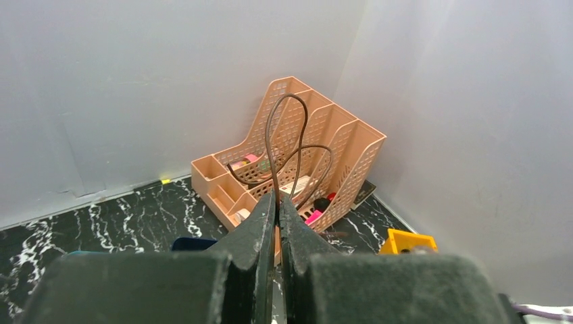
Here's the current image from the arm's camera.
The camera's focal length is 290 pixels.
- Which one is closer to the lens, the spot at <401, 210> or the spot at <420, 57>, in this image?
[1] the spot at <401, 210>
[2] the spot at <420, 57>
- 2
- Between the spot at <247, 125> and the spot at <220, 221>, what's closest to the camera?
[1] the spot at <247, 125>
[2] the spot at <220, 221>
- 2
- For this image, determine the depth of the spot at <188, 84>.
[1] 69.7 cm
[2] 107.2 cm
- 1
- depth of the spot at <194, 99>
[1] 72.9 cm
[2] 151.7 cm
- 1
